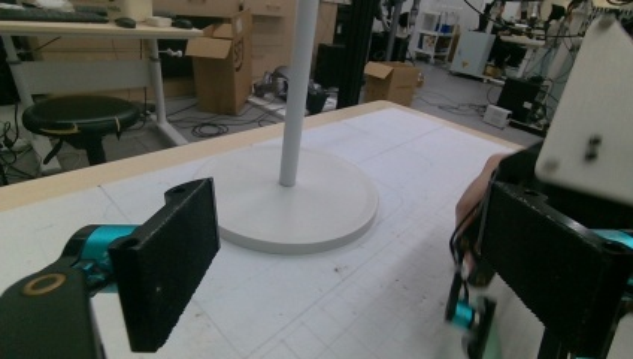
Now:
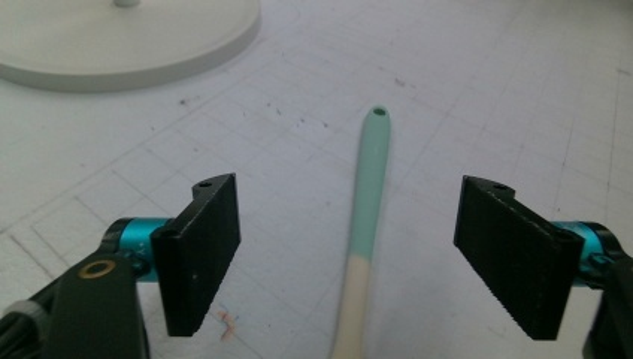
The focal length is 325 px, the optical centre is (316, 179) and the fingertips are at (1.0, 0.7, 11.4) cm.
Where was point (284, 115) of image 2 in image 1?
[410, 291]
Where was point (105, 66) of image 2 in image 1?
[285, 236]
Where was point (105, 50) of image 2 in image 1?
[281, 222]
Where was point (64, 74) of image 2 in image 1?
[261, 239]
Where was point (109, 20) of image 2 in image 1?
[277, 196]
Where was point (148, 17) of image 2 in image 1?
[303, 196]
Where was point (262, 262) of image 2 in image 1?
out of view
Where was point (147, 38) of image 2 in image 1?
[306, 214]
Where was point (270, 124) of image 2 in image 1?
[402, 298]
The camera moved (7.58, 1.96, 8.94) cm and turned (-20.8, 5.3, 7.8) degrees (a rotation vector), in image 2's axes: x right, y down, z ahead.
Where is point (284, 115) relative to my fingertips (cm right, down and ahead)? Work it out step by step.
Same point in image 1: (410, 291)
Lens distortion: small
With the camera's turn undone = (410, 291) rotated by (20.8, -5.3, -7.8) degrees = (380, 157)
Shift in x = 380 - 284 = 96 px
Pixels from centre = 380 - 316 = 64 px
Depth = (focal length * move right - pixels from centre * move ahead) / shift = (325 * 7.58 - 64 * 8.94) / 96 = (2463.5 - 572.16) / 96 = 1891.34 / 96 = 19.7 cm
Right of the camera = (x - centre x) * depth / focal length = (284 - 316) * 19.7 / 325 = -1.9 cm
Down from the camera = (y - centre y) * depth / focal length = (115 - 179) * 19.7 / 325 = -3.9 cm
From the fingertips = (right, down, depth) - fingertips = (-1.9, -3.9, 19.7) - (1.0, 0.7, 11.4) = (-2.9, -4.6, 8.3) cm
Between the fingers? no
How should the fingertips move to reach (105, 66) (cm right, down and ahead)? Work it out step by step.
Same point in image 1: (285, 236)
Lens distortion: small
With the camera's turn undone = (285, 236) rotated by (20.8, -5.3, -7.8) degrees = (254, 123)
Shift in x = 254 - 105 = 149 px
Pixels from centre = 254 - 316 = -62 px
Depth = (focal length * move right - pixels from centre * move ahead) / shift = (325 * 7.58 - (-62) * 8.94) / 149 = (2463.5 - (-554.28)) / 149 = 3017.78 / 149 = 20.3 cm
Right of the camera ≈ -13.4 cm
Down from the camera ≈ -7.1 cm
From the fingertips = (right, down, depth) - fingertips = (-13.4, -7.1, 20.3) - (1.0, 0.7, 11.4) = (-14.4, -7.8, 8.9) cm
Between the fingers? no
